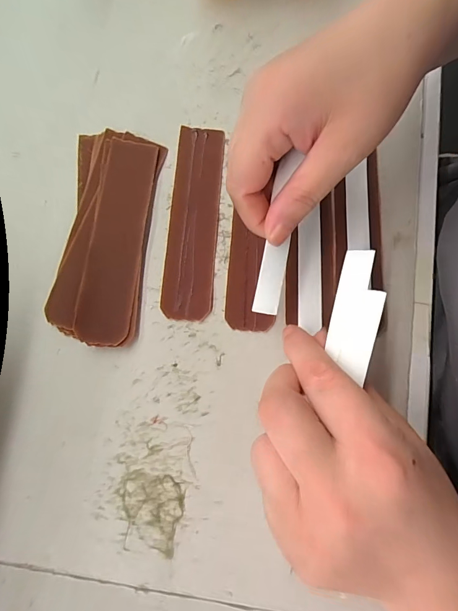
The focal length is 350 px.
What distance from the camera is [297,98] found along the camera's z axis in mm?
155

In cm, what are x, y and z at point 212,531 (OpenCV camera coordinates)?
(-0.9, 12.7, 19.9)

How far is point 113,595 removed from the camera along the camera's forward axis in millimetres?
189

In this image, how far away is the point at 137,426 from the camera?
8.27 inches

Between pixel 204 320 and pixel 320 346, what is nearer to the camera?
pixel 320 346

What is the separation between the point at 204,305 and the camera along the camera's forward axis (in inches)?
8.92

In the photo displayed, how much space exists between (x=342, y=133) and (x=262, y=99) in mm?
40

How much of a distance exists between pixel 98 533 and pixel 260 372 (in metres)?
0.13

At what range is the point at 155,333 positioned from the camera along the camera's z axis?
0.22 metres

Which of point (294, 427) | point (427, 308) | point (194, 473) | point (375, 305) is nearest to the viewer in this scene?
point (294, 427)

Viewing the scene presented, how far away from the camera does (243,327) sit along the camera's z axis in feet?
0.74

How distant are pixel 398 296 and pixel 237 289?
107mm

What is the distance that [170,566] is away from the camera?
19.3 cm

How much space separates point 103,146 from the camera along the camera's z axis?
0.799ft

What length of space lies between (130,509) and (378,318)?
0.562ft

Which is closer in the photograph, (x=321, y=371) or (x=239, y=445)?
(x=321, y=371)

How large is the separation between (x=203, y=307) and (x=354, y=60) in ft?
0.48

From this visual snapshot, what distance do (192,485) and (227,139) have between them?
0.756 ft

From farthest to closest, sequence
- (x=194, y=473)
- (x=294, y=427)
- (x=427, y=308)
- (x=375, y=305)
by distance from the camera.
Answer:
(x=427, y=308), (x=194, y=473), (x=375, y=305), (x=294, y=427)

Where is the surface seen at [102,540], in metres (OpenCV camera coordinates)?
(-0.070, 0.129, 0.195)

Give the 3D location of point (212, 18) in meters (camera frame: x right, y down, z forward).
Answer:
(-0.013, -0.223, 0.276)

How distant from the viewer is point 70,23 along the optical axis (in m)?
0.29
